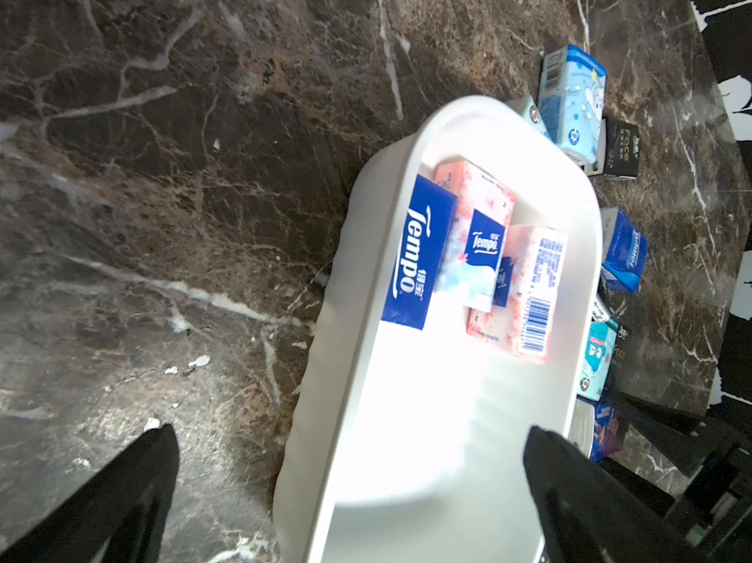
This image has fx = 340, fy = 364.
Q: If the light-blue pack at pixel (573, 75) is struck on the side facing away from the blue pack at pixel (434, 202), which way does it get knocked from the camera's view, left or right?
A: left
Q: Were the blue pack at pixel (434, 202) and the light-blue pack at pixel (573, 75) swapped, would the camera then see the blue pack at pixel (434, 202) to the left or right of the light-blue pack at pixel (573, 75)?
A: right
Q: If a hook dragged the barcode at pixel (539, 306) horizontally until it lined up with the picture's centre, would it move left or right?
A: left
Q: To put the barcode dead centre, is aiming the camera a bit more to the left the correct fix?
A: no
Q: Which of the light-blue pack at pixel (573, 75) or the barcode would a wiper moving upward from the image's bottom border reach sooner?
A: the barcode
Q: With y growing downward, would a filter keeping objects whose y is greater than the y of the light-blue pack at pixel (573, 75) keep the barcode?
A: yes
